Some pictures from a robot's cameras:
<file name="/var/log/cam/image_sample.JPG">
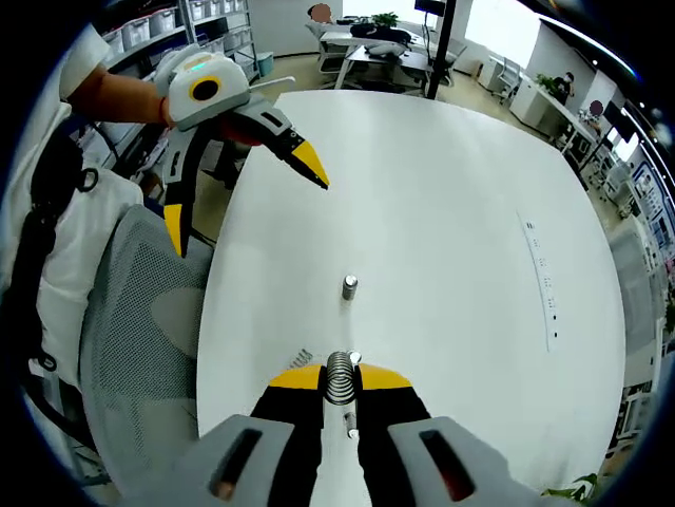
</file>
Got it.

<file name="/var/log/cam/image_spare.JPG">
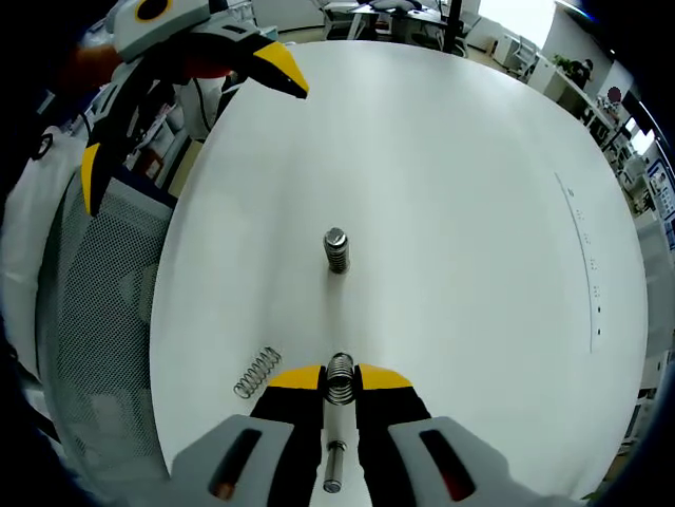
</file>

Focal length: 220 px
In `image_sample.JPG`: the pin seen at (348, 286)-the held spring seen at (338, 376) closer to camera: The held spring
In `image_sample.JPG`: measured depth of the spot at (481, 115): 52.2cm
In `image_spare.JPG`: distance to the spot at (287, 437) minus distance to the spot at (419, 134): -18.4cm
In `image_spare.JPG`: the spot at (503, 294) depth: 17.0cm
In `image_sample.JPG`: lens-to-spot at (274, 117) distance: 17.4cm
